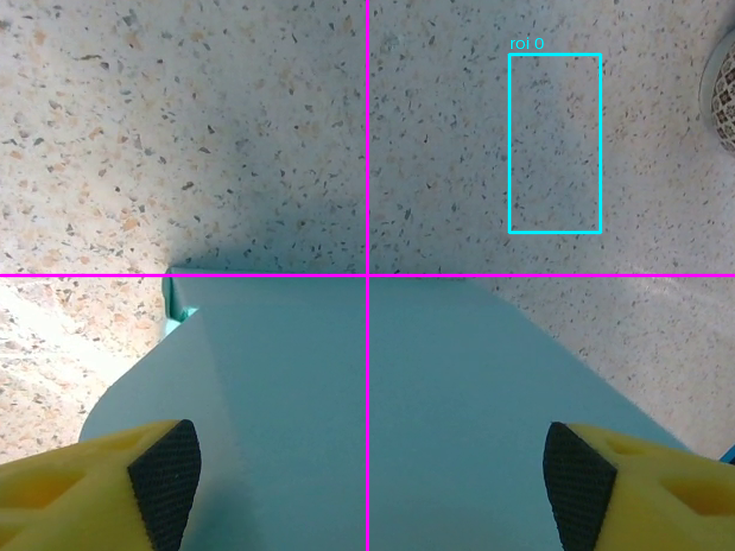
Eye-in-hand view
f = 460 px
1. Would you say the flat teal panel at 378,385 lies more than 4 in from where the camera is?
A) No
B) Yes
B)
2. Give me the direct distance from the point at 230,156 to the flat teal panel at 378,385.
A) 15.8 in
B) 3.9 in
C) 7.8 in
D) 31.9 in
B)
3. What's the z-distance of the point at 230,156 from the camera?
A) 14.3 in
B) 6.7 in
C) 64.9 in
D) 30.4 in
B)
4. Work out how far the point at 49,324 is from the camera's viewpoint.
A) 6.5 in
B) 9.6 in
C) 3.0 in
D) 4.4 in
A)
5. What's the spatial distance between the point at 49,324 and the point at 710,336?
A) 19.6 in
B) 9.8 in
A)
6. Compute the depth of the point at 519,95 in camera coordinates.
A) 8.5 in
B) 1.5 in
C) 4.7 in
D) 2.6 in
A)
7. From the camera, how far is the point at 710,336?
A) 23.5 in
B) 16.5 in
B)
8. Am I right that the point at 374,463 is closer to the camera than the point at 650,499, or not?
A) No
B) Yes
A)
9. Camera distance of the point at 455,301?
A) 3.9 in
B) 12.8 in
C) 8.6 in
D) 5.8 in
C)
